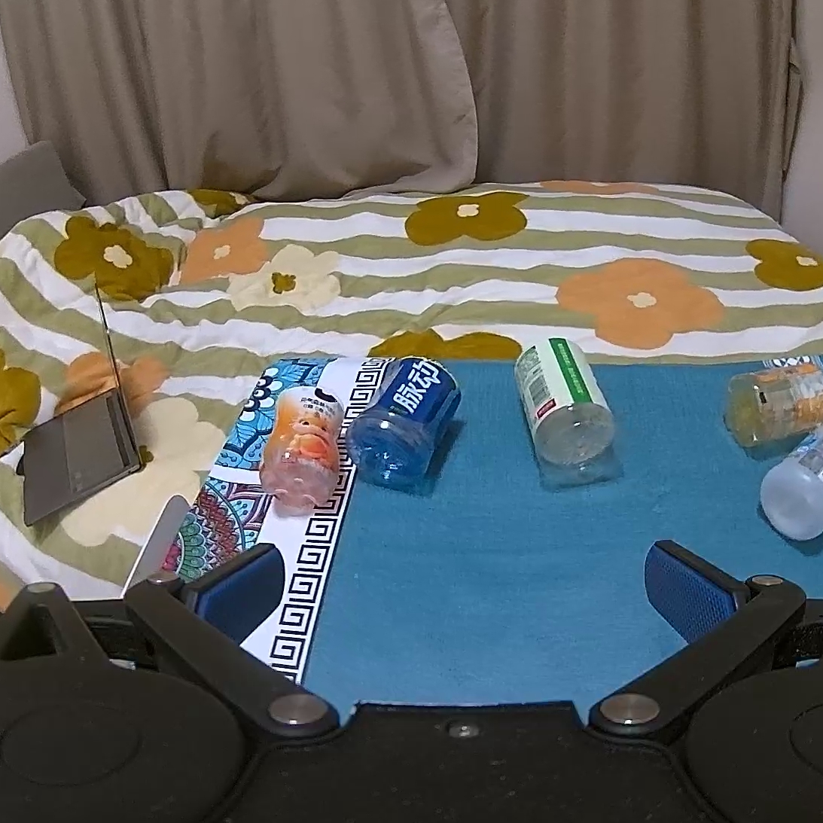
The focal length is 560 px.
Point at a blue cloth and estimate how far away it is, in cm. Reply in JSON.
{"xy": [486, 589], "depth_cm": 35.3}
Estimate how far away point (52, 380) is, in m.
0.822
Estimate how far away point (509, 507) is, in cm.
40.0
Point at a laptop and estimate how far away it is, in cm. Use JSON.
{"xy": [84, 449], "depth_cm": 72.9}
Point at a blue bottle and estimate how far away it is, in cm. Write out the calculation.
Position in the image: (394, 436)
Edges: (373, 482), (429, 360)
Size in pixels = √((429 − 373)² + (482 − 360)²) = 134 px
True size ≈ 10.2 cm
Distance from the camera = focal length × true size / size in pixels = 560 × 10.2 / 134 = 42.6 cm
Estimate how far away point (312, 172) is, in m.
1.401
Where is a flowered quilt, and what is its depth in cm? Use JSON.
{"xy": [214, 283], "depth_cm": 108.4}
